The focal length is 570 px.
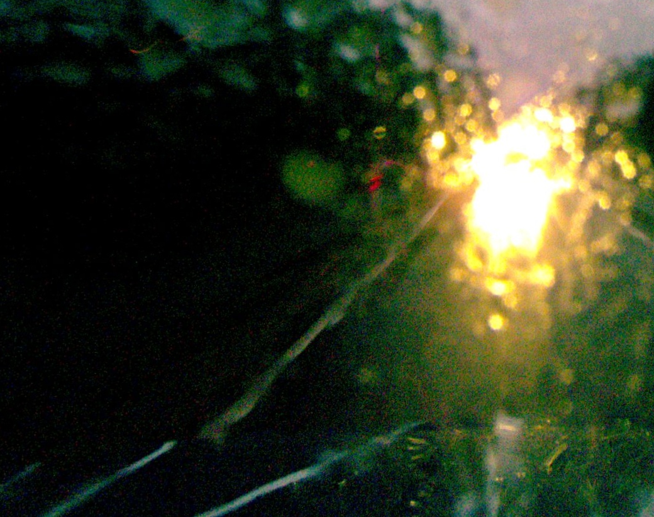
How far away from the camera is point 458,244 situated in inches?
336

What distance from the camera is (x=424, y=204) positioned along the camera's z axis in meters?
13.7

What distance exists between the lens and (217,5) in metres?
18.6

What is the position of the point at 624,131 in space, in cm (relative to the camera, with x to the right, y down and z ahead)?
(3053, -1244, 5448)

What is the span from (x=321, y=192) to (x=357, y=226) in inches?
319

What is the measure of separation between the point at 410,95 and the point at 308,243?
150 ft

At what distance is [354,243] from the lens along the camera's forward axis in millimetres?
9635

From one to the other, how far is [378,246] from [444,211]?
330 centimetres

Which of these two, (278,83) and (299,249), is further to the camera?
(278,83)

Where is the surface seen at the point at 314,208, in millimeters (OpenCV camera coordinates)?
(-352, -1205, 15045)

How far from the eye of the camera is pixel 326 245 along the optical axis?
9.43 metres

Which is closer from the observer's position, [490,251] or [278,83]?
[490,251]

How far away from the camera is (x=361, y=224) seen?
11152 millimetres

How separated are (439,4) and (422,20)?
10429 millimetres

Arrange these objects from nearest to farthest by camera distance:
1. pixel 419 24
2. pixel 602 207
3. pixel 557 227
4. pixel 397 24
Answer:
pixel 557 227, pixel 602 207, pixel 397 24, pixel 419 24

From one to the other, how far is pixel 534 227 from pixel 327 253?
3221mm

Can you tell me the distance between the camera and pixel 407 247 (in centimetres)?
856

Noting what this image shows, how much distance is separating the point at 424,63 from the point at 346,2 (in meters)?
21.4

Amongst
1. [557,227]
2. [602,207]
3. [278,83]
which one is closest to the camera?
[557,227]

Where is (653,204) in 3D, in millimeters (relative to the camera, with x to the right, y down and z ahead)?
(6721, -921, 11006)

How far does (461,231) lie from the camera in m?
9.58

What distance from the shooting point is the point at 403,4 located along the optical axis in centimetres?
4991

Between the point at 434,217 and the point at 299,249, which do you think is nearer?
the point at 299,249
